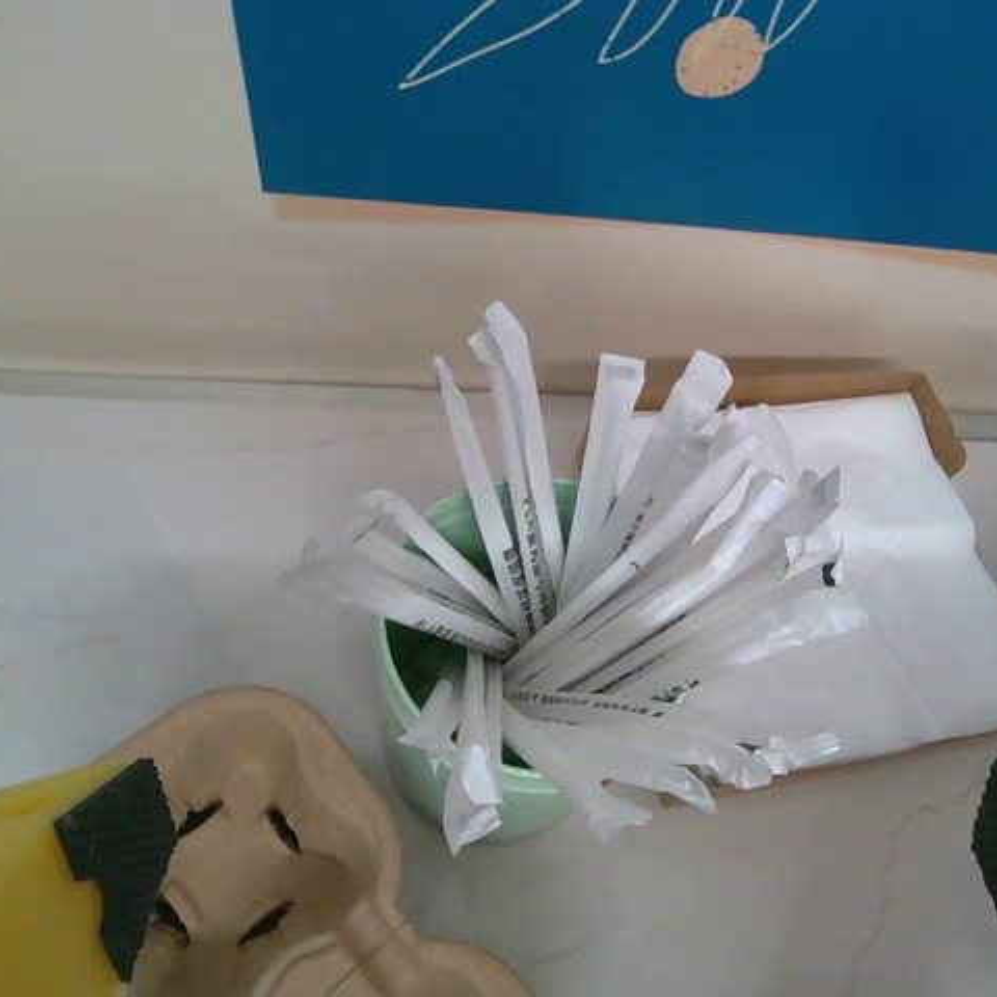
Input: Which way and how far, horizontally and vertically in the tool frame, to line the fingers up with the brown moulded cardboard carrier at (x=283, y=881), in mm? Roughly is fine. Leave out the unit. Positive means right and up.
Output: [-102, -185]
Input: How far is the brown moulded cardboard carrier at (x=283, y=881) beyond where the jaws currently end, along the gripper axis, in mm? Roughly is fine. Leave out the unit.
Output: 138
